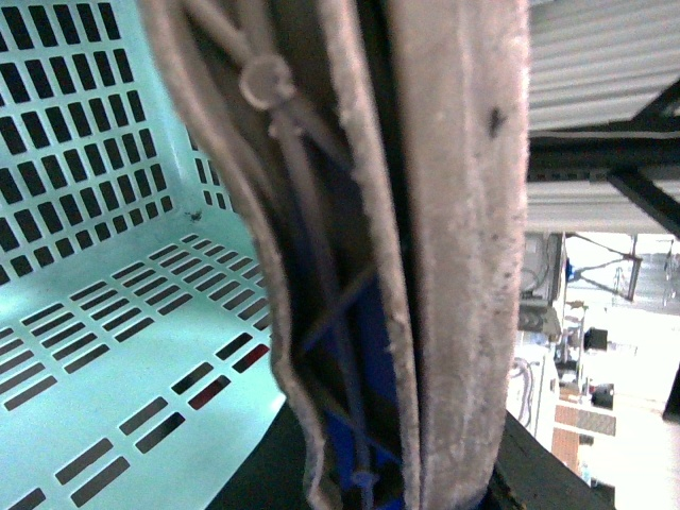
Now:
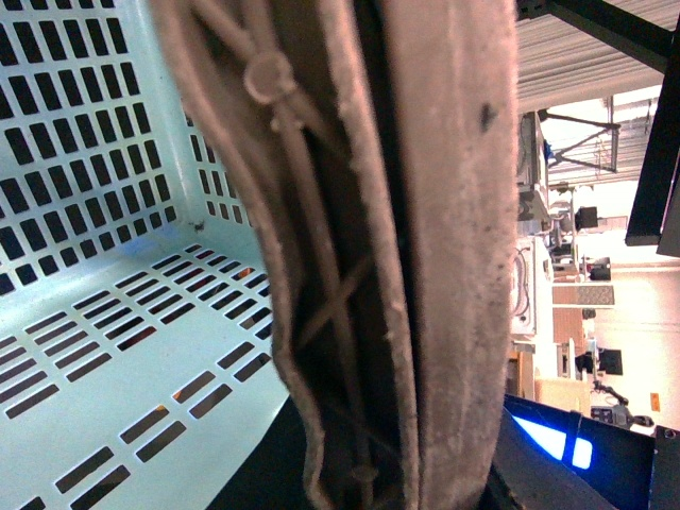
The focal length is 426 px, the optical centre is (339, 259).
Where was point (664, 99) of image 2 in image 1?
out of view
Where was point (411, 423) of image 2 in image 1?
moved
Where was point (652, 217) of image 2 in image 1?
out of view
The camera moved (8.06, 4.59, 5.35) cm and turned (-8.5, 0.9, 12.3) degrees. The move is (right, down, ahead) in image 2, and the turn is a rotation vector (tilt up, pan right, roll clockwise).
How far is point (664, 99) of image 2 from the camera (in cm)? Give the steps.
Match in image 1: out of view, so can't triangulate
Depth: about 50.9 cm
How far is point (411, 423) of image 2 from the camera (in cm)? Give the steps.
Match in image 1: it moved, so can't triangulate
Depth: about 7.6 cm
